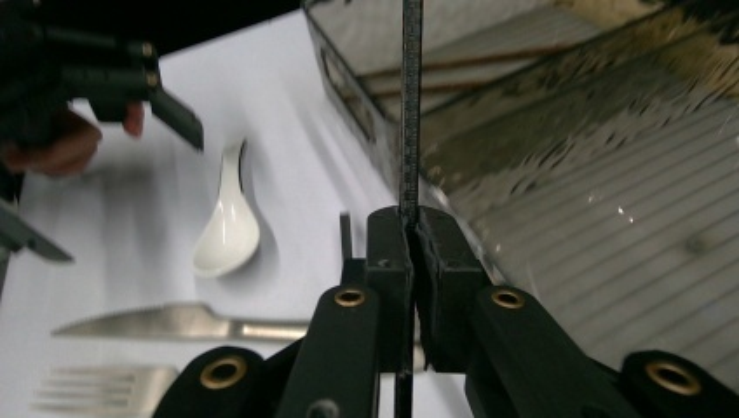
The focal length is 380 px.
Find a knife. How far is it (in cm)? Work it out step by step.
Position in the image: (185, 319)
Edges: (180, 304), (180, 339)
Span in the image = 339 − 304 = 35 px
Physical span ≈ 2.1 cm
Depth = focal length × physical span ÷ span in the image = 380 × 2.1 ÷ 35 = 22.8 cm
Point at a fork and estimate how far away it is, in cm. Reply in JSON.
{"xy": [119, 391], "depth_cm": 19.8}
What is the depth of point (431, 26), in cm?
33.0
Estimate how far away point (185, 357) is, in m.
0.207
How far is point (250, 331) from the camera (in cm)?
20.6
